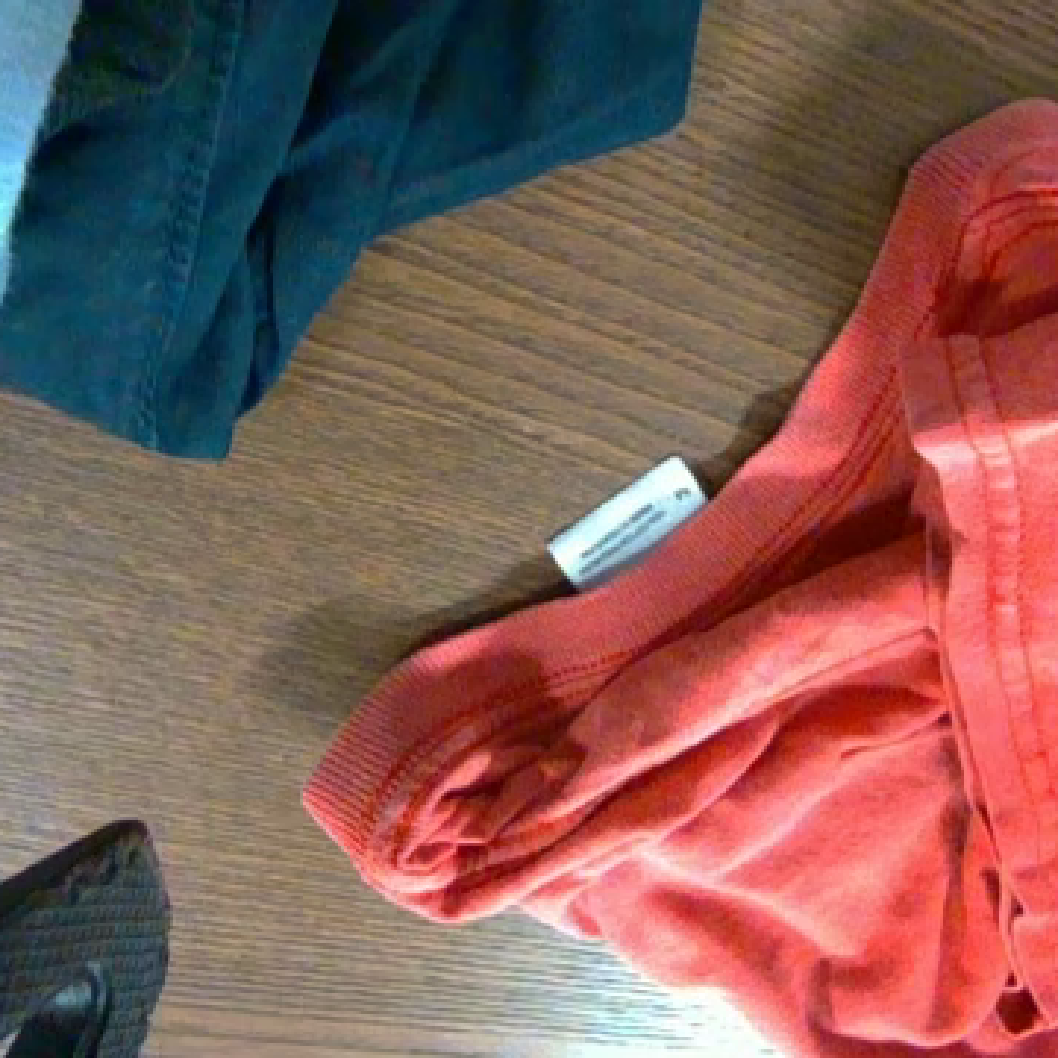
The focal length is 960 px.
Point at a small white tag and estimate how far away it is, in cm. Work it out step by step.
Pixel: (630, 527)
Edge pixels: (561, 574), (696, 479)
Size in pixels = √((696 − 561)² + (574 − 479)²) = 165 px
Physical size ≈ 3.4 cm
Distance = focal length × physical size ÷ size in pixels = 960 × 3.4 ÷ 165 = 19.8 cm
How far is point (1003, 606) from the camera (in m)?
0.17
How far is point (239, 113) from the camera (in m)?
0.13
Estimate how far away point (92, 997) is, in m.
0.08
